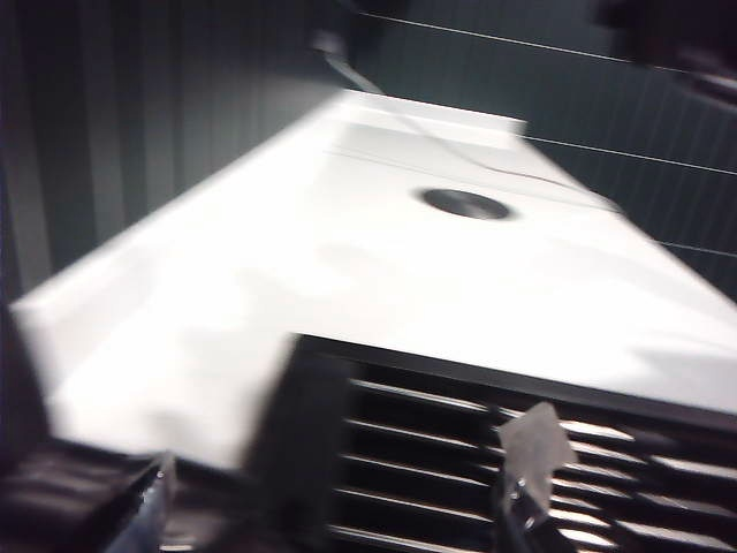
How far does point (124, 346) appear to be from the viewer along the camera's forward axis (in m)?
0.347

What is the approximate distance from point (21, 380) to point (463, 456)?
29.7cm

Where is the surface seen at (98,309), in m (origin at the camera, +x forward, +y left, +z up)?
(0.325, 0.173, -0.019)

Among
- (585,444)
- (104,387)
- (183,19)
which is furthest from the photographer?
(183,19)

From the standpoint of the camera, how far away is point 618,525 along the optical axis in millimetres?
361

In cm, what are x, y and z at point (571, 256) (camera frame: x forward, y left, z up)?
(69.3, -25.6, 2.9)

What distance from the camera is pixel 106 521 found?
81 mm

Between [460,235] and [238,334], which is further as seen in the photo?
[460,235]

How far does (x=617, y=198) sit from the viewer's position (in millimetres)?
1895

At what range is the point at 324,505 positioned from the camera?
247 mm

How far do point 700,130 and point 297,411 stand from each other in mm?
1956

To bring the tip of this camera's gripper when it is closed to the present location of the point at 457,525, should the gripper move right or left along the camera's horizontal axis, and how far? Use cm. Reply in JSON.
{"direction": "right", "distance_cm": 6.1}

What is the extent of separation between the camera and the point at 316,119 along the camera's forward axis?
108.2 centimetres

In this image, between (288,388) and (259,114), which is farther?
(259,114)

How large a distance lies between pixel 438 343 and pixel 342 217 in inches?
12.34

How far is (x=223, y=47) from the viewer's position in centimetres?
49.6

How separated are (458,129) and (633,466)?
4.785 feet

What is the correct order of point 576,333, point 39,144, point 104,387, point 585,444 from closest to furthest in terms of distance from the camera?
point 39,144
point 104,387
point 585,444
point 576,333

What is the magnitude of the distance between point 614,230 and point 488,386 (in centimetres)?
58.4

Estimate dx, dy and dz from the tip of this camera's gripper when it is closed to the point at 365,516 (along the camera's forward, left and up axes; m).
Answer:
(0.242, -0.001, -0.115)

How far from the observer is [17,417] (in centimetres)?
13.1

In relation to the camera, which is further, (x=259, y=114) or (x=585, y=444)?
(x=259, y=114)

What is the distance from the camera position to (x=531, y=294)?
0.547 metres

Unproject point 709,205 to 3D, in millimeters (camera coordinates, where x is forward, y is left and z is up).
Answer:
(1875, -1183, 258)

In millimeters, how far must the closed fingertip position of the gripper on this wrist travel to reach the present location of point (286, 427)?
206

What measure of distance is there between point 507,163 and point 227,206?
90.3 centimetres

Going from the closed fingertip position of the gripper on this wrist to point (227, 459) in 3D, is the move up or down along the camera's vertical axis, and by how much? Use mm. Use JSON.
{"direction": "down", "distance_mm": 56}
